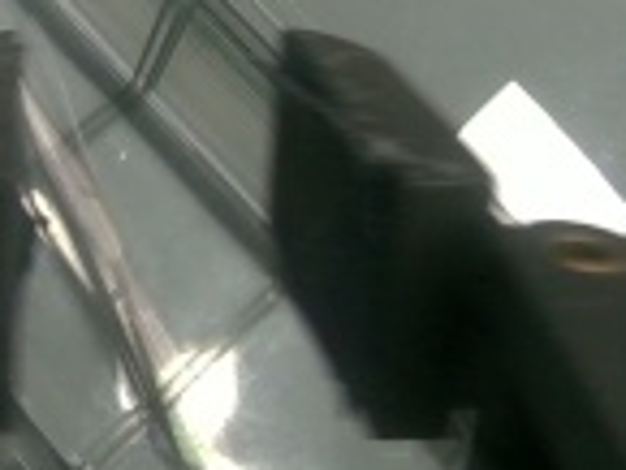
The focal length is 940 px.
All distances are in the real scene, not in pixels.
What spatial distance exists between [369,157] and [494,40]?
0.457 ft

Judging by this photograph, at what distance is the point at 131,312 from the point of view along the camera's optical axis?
6.99 inches

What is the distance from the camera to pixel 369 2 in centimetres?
20.8

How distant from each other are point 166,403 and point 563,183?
9.5 centimetres

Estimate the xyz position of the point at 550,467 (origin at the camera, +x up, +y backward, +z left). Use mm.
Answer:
(-16, -72, -15)

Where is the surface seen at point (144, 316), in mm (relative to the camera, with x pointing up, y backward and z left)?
(-16, -178, 32)

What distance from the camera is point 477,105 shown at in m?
0.21

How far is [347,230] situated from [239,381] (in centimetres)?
9.7

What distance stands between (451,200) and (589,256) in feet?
0.04

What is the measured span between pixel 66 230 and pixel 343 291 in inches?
3.79

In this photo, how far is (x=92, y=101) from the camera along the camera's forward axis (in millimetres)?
184

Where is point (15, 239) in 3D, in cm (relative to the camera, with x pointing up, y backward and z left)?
(-0.1, -7.9, 2.6)

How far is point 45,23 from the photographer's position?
18.4 centimetres

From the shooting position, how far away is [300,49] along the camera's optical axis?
10.3 cm

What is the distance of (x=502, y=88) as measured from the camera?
0.21 m

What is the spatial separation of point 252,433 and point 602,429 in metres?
0.12

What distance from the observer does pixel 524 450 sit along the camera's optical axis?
2.98 inches

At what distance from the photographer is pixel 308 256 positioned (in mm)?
101
